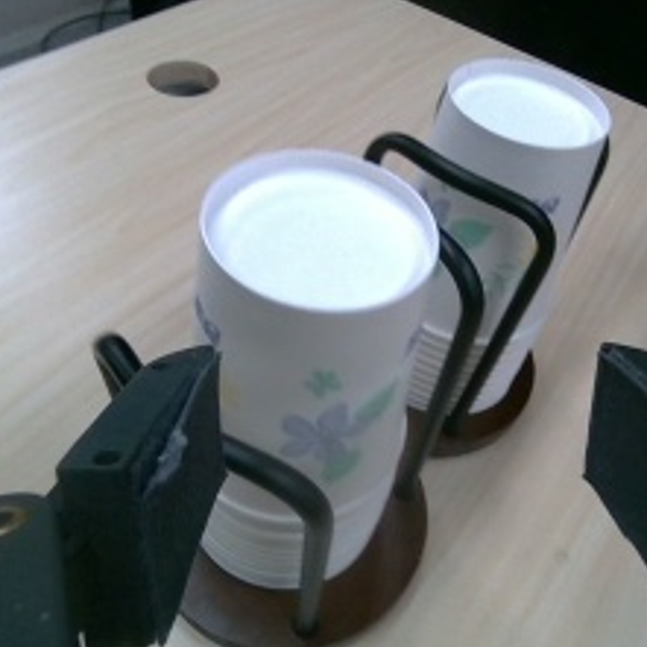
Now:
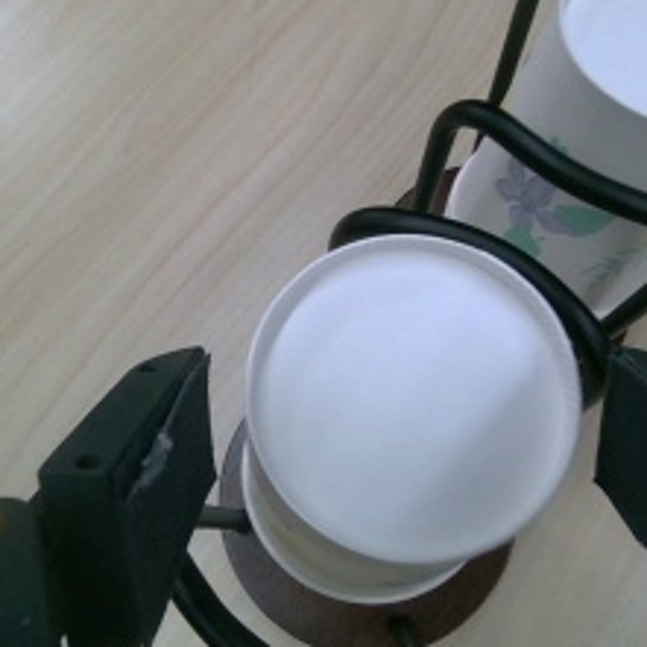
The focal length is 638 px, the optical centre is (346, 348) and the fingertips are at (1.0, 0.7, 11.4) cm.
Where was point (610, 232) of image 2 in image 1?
[491, 244]
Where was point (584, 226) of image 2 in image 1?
[472, 238]
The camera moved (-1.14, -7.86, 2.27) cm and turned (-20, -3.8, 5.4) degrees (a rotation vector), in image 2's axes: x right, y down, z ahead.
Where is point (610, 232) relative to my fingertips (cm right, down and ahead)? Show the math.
In image 1: (491, 244)
Lens distortion: small
With the camera's turn undone = (491, 244) rotated by (20, 3.8, -5.4) degrees = (536, -32)
Disparity in y = -32 - 232 = -264 px
Pixels from centre = -32 - 348 = -380 px
Depth = (focal length × move down - pixels from centre × move ahead) / disparity = (638 × (-7.86) - (-380) × 2.27) / (-264) = (-5014.68 - (-862.6)) / (-264) = -4152.08 / (-264) = 15.7 cm
Right of the camera = (x - centre x) × depth / focal length = (610 - 346) × 15.7 / 638 = 6.5 cm
Down from the camera = (y - centre y) × depth / focal length = (232 - 348) × 15.7 / 638 = -2.9 cm
Offset = (right, down, depth) - fingertips = (6.5, -2.9, 15.7) - (1.0, 0.7, 11.4) = (5.5, -3.6, 4.3) cm
If I closed now, would that point be between the fingertips? no
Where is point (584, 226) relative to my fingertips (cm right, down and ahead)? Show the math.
In image 1: (472, 238)
Lens distortion: small
With the camera's turn undone = (472, 238) rotated by (20, 3.8, -5.4) degrees = (514, -37)
Disparity in y = -37 - 226 = -263 px
Pixels from centre = -37 - 348 = -385 px
Depth = (focal length × move down - pixels from centre × move ahead) / disparity = (638 × (-7.86) - (-385) × 2.27) / (-263) = (-5014.68 - (-873.95)) / (-263) = -4140.73 / (-263) = 15.7 cm
Right of the camera = (x - centre x) × depth / focal length = (584 - 346) × 15.7 / 638 = 5.9 cm
Down from the camera = (y - centre y) × depth / focal length = (226 - 348) × 15.7 / 638 = -3.0 cm
Offset = (right, down, depth) - fingertips = (5.9, -3.0, 15.7) - (1.0, 0.7, 11.4) = (4.9, -3.7, 4.3) cm
If I closed now, would that point be between the fingertips? no
